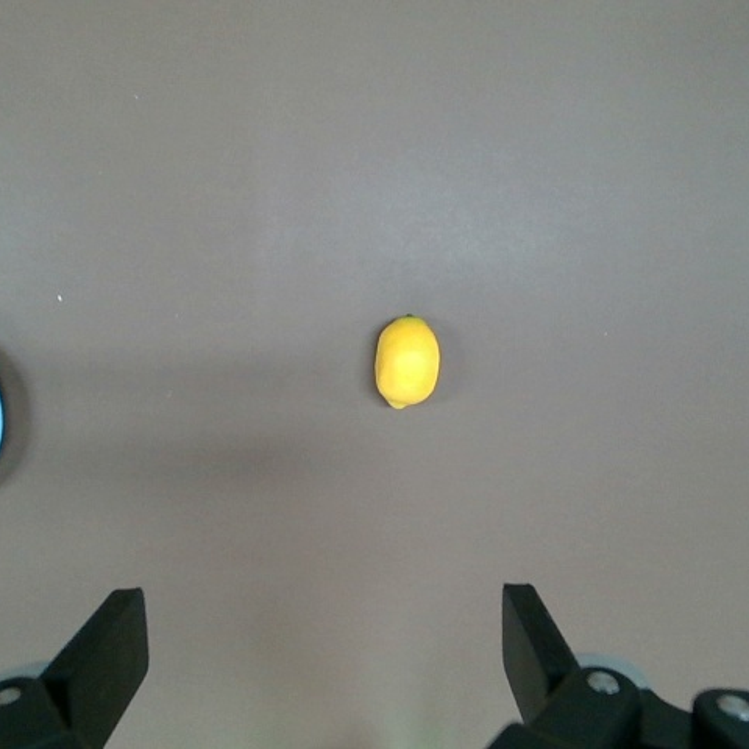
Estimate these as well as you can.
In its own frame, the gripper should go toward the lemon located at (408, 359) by 5.5 cm right and 2.9 cm up.
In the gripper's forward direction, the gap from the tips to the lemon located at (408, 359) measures 40.1 cm.
